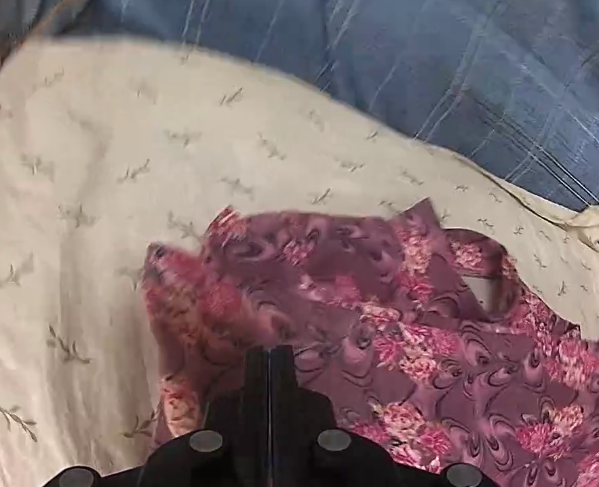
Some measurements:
### What's the distance to the surface at (x=38, y=363) from the camera position? (Unit: inches) Just the number.
6.6

### nearer the camera? the surface at (x=1, y=426) or the surface at (x=496, y=24)
surface at (x=1, y=426)

### Could you tell me how far apart the surface at (x=1, y=426) and the surface at (x=477, y=110) really are? (Unit: inches) Just the number.
20.9

### I want to know how far the surface at (x=248, y=252) is from the camera. (Unit: inches) Just the number.
8.9

### Say which is more distant from the camera: the surface at (x=477, y=110) or the surface at (x=282, y=3).
surface at (x=477, y=110)

### what is distance of the surface at (x=374, y=73) to the camera
(Unit: inches) Just the number.
16.4

